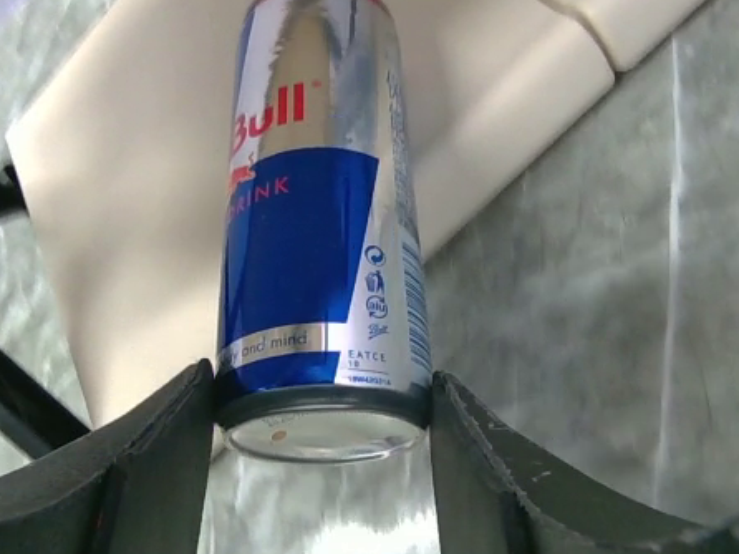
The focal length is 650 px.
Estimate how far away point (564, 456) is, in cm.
18.3
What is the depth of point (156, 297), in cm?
26.2
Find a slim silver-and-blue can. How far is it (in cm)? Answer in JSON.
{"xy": [317, 186], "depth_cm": 15.6}
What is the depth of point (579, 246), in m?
0.20
